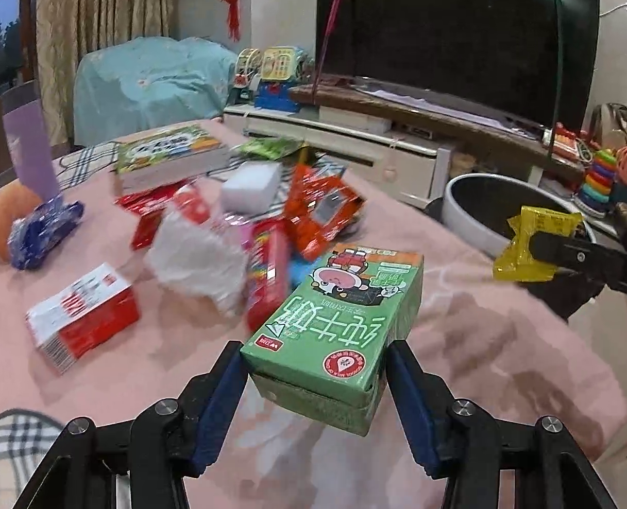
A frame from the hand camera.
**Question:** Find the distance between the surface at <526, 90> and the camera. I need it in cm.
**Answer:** 87.2 centimeters.

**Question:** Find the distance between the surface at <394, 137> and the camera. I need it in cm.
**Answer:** 116.9 centimeters.

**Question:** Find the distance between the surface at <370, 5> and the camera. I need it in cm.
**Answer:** 103.2 centimeters.

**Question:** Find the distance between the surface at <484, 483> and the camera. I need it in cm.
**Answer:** 4.4 centimeters.

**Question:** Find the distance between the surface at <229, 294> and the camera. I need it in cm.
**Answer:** 20.6 centimeters.

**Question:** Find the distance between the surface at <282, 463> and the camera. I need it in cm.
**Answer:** 13.3 centimeters.

